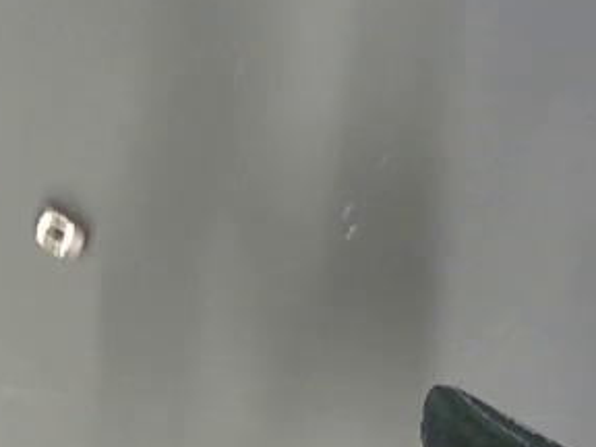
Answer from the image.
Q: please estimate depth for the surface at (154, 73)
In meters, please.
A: about 0.206 m
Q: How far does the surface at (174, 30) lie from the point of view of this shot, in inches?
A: about 8.1 in
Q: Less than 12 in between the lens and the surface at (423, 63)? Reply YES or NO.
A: YES
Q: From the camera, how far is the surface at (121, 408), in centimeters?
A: about 21.6 cm
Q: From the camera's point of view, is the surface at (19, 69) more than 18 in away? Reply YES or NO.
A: NO
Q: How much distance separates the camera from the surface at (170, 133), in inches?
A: about 8.2 in
